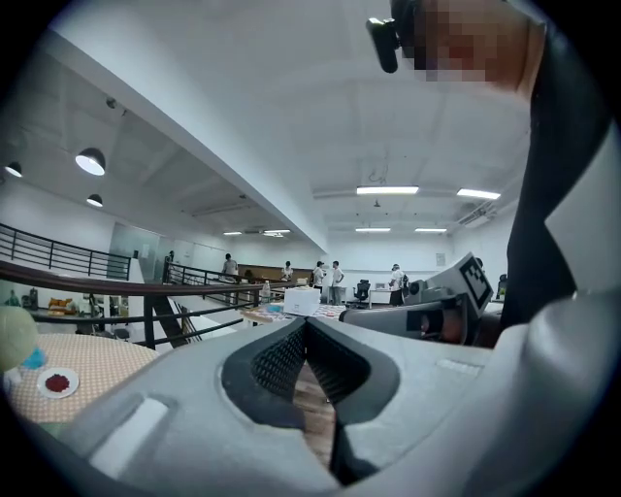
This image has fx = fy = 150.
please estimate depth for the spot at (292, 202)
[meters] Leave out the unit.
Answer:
2.86
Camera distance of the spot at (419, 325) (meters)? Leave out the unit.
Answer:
0.10
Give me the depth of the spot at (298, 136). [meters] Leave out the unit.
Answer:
2.41
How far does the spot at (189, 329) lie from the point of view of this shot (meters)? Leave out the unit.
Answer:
3.77
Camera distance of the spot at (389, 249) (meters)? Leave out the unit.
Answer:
5.86
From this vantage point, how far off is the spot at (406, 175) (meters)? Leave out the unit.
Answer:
3.05
